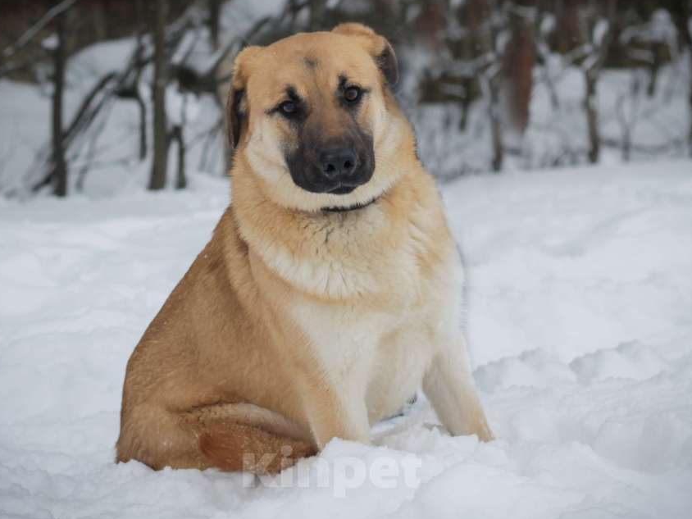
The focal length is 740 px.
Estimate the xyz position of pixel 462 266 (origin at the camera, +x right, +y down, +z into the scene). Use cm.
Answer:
(42, 2, 265)

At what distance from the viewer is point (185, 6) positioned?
1212cm

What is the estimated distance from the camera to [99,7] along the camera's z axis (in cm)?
1268

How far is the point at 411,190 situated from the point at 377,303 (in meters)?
0.47

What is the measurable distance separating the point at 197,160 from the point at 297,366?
12.1 m

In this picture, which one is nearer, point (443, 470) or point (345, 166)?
point (443, 470)

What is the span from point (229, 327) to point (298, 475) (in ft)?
2.00

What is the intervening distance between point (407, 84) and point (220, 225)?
12858 mm

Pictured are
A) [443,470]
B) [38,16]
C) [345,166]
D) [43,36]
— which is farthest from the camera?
[43,36]

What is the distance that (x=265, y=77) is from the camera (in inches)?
105

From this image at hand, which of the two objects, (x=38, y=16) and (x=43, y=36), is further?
(x=43, y=36)

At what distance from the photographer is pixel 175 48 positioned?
10.1m

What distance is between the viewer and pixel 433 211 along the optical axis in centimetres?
263

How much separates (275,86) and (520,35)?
42.1ft

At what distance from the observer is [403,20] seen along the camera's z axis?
45.6 feet

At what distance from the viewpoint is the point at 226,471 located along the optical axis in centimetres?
257

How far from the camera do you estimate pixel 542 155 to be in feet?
48.9

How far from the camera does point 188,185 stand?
9059mm

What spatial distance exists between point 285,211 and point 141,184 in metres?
7.57

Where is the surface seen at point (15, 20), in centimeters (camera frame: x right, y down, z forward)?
(-625, -452, 1384)

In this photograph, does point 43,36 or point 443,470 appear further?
point 43,36

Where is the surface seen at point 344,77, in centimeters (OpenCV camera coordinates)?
(0, -64, 259)

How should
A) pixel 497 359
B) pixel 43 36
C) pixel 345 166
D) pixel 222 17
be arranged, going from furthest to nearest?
pixel 43 36
pixel 222 17
pixel 497 359
pixel 345 166
